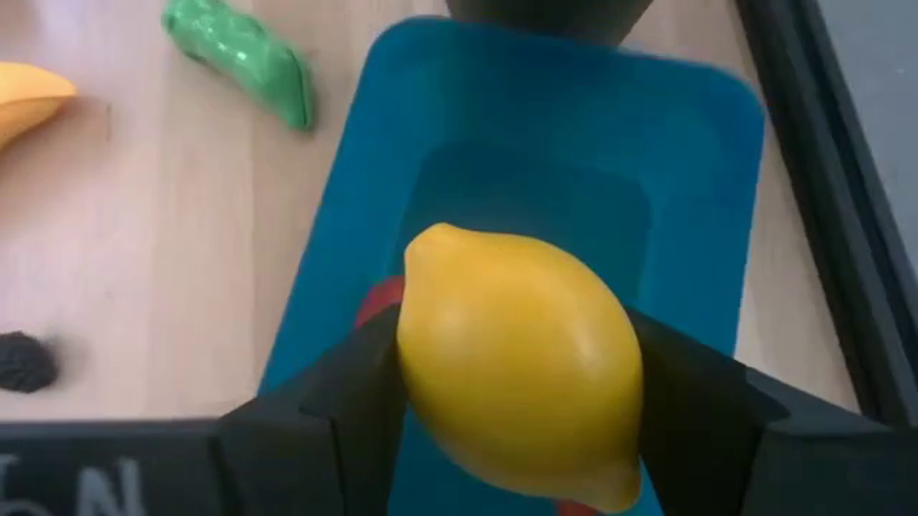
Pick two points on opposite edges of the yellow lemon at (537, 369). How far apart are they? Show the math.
Physical span ≈ 4.3 cm
Endpoints: (399, 355), (641, 381)
Span in pixels = √((641 − 399)² + (381 − 355)²) = 243 px
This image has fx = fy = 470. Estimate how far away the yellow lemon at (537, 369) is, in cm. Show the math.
Depth = focal length × physical span / span in pixels = 470 × 4.3 / 243 = 8.3 cm
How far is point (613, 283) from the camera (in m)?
0.20
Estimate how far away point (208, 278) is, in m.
0.21
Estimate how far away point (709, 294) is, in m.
0.15
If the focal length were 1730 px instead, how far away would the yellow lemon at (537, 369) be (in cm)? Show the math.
Depth = focal length × physical span / span in pixels = 1730 × 4.3 / 243 = 30.6 cm
